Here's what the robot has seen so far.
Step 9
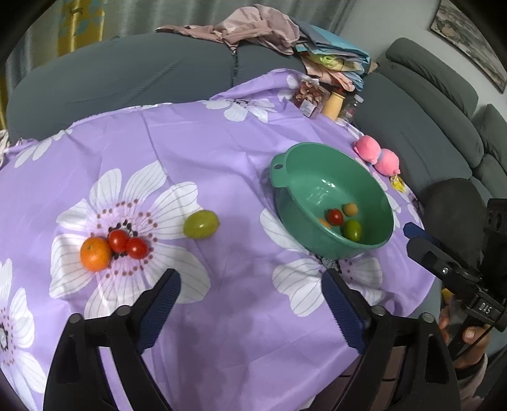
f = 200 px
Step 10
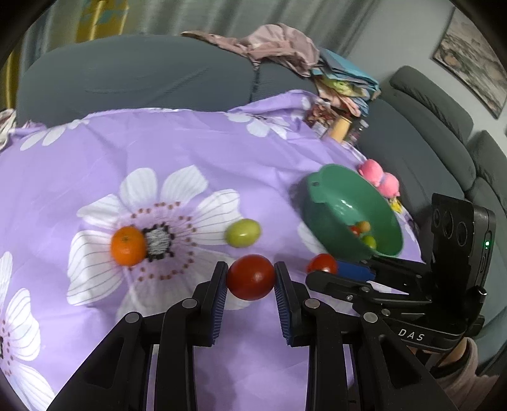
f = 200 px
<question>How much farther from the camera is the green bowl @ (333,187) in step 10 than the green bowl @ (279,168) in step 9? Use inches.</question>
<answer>4 inches.</answer>
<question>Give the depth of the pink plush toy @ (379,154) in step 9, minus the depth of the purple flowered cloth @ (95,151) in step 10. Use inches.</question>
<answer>11 inches.</answer>
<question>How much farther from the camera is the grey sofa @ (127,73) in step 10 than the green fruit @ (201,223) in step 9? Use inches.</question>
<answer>3 inches.</answer>
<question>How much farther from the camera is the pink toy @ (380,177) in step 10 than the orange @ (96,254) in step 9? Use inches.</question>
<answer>16 inches.</answer>
